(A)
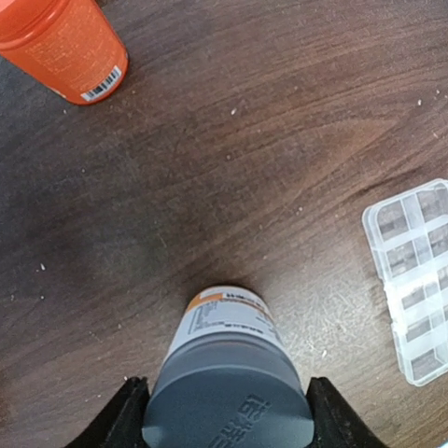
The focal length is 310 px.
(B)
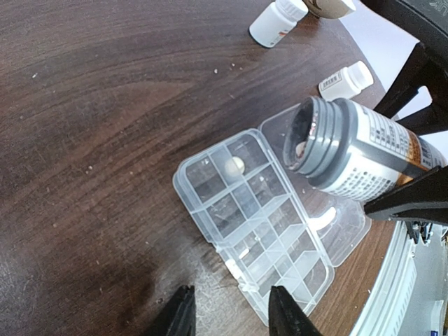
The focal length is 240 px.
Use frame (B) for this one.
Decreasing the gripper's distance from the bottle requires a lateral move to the right.
